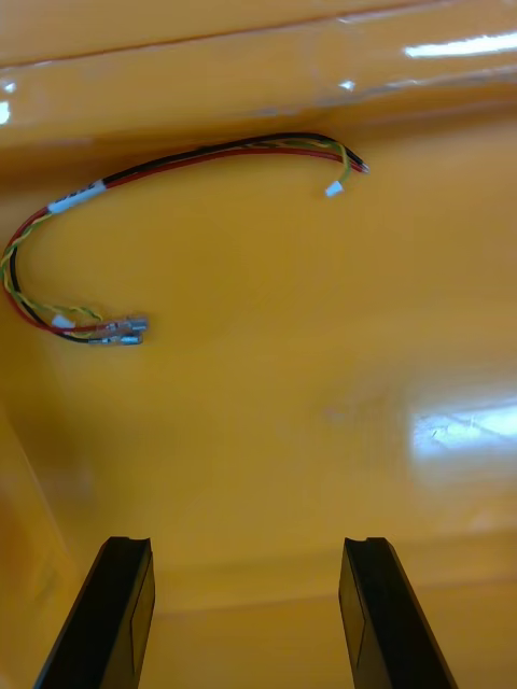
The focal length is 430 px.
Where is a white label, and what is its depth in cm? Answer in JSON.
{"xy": [92, 190], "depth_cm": 16.2}
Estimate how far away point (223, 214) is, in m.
0.17
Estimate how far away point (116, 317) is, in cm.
18.6
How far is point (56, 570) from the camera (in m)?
0.23
